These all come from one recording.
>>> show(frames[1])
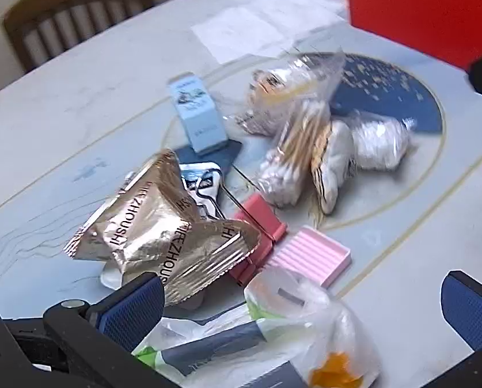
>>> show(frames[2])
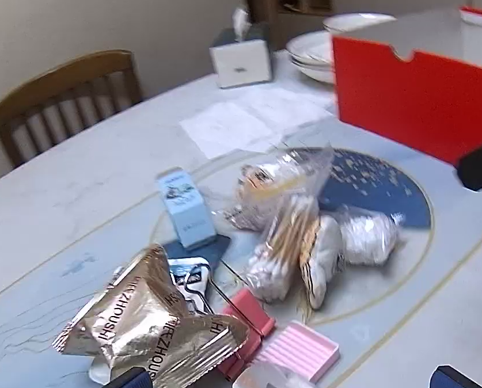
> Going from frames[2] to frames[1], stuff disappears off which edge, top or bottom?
top
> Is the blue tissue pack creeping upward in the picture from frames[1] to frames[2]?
no
